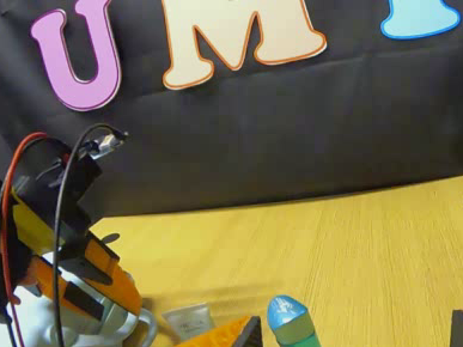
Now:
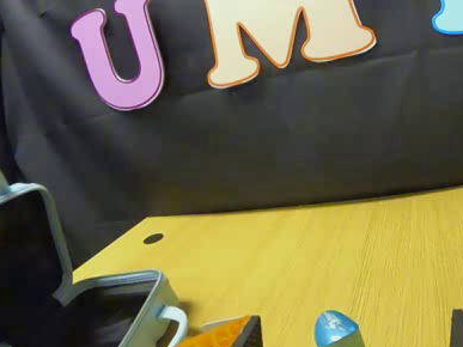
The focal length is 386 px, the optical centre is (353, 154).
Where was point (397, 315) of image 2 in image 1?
[348, 305]
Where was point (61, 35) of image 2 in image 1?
[21, 34]
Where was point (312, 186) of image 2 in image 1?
[263, 185]
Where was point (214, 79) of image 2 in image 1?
[169, 80]
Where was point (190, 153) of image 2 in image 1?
[145, 154]
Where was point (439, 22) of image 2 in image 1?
[388, 27]
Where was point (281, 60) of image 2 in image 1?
[235, 62]
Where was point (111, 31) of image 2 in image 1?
[71, 32]
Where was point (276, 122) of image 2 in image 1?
[229, 123]
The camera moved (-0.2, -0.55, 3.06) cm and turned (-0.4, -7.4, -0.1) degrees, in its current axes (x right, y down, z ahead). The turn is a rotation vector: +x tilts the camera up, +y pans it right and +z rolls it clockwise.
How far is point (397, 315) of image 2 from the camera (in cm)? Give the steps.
In image 1: (348, 305)
Lens distortion: too large to triangulate
Depth ≈ 46.5 cm
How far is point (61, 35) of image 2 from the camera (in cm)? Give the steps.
In image 1: (21, 34)
Lens distortion: too large to triangulate
Depth ≈ 86.1 cm
